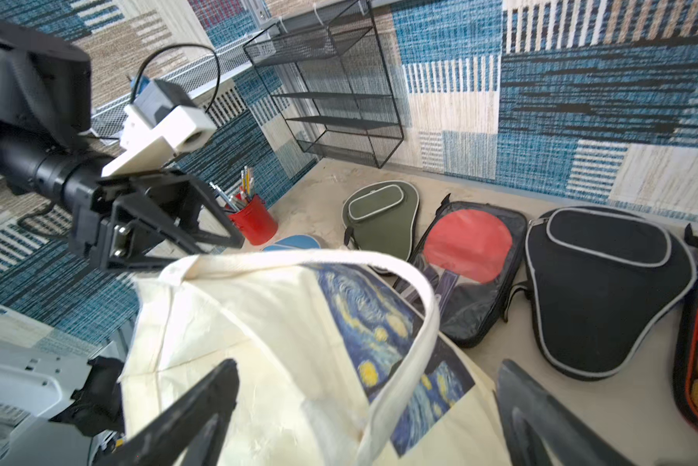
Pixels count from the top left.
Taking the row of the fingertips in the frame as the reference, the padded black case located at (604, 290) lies above it.
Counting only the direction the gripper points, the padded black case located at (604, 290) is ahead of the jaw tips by 238 mm.
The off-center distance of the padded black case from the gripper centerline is 335 mm to the right.
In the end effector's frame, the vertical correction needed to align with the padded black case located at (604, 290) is 149 mm down.
